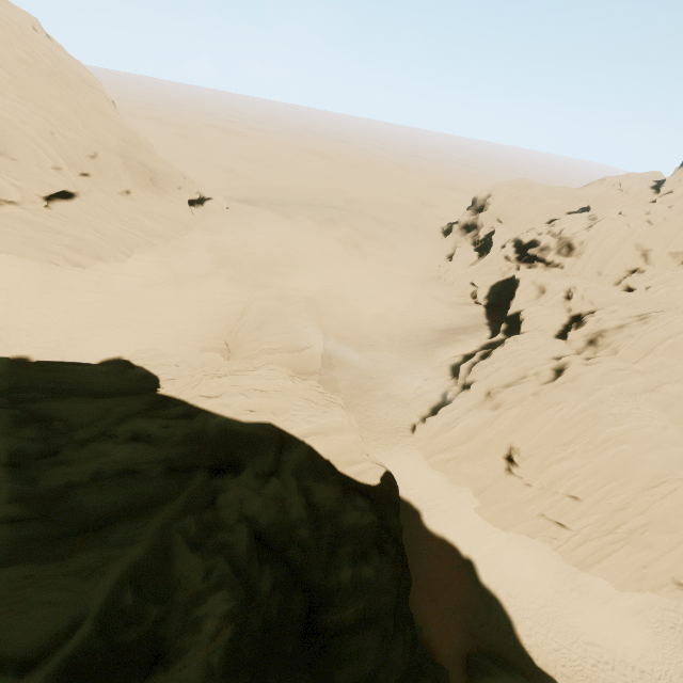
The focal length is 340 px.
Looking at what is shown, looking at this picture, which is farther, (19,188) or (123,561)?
(19,188)

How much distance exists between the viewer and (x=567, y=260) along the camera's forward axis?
44.3 meters

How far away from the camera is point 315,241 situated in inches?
1924

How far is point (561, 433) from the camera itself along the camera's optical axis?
2403 cm

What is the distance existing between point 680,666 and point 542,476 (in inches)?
554

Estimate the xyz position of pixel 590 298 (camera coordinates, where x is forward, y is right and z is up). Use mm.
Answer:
(35344, 25790, 4473)

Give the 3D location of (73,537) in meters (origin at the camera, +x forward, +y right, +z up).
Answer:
(9.86, -7.75, -5.65)

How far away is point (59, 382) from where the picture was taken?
17.1 metres

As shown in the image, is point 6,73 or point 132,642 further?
point 6,73

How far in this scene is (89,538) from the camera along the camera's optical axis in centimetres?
981

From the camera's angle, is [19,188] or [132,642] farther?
[19,188]

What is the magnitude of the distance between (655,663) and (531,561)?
8675mm

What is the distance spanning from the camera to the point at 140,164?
126 ft

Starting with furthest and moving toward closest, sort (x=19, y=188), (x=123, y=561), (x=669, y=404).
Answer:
(x=19, y=188)
(x=669, y=404)
(x=123, y=561)

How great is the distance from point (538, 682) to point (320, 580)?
17940mm

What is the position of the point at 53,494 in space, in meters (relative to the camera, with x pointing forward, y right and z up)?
(11.29, -9.51, -5.06)

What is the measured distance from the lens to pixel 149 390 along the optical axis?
17.3m

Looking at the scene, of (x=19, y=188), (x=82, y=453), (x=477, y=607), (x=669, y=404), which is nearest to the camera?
(x=82, y=453)

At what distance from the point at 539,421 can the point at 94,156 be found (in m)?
48.4

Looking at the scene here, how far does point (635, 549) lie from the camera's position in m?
24.5

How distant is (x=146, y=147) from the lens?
131 feet

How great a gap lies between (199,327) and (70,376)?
15.3 m

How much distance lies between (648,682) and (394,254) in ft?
172
